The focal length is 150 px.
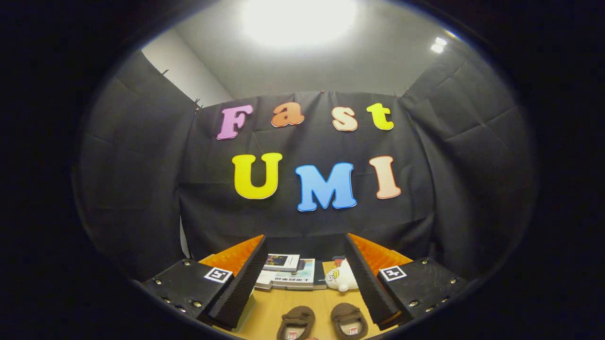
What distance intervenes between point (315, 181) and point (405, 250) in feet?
2.641

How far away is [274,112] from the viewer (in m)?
1.057

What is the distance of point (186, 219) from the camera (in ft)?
2.800

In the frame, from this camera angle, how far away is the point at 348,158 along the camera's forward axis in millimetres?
953

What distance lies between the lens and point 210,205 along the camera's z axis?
896 millimetres

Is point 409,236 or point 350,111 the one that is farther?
point 350,111

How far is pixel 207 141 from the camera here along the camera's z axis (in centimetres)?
100.5

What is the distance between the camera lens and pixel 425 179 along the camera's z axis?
807 millimetres

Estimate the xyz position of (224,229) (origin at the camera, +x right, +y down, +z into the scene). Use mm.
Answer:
(-539, 402, 865)

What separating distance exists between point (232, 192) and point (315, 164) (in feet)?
1.896

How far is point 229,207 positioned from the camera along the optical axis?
90.1cm

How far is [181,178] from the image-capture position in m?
0.897

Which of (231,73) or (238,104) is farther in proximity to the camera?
(231,73)

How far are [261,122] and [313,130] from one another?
0.387 m

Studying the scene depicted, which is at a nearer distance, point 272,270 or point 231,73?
point 272,270

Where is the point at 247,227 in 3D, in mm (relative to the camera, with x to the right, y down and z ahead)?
(-372, 370, 877)

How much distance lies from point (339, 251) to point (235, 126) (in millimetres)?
1228
